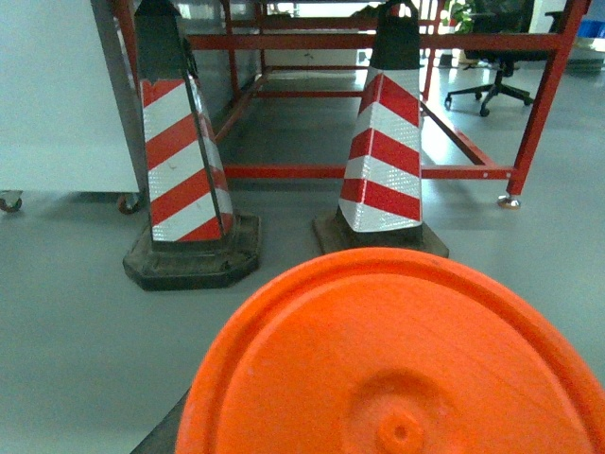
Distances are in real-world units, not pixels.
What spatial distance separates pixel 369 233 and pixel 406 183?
17.1 cm

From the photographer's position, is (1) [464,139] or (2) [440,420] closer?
(2) [440,420]

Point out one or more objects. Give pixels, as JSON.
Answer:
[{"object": "orange round disc", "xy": [397, 358]}]

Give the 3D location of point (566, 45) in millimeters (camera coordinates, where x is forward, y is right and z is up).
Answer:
(1118, 754, 561)

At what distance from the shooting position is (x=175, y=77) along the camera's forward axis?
85.7cm

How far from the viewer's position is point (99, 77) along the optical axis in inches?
43.47

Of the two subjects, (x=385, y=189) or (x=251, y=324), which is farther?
(x=385, y=189)

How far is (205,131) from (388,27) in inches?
19.70

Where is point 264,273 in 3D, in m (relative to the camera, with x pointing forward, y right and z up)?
(1.073, -0.131, -0.107)

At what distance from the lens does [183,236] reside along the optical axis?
1.01m

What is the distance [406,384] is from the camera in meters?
0.08

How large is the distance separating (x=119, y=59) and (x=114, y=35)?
0.208 feet

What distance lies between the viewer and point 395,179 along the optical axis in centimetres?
102.0

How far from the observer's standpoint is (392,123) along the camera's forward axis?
958mm

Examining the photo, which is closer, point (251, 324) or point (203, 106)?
point (251, 324)

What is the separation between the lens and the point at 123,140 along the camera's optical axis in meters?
1.20

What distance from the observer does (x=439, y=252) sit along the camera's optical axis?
43.48 inches

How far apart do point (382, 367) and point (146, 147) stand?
0.96m
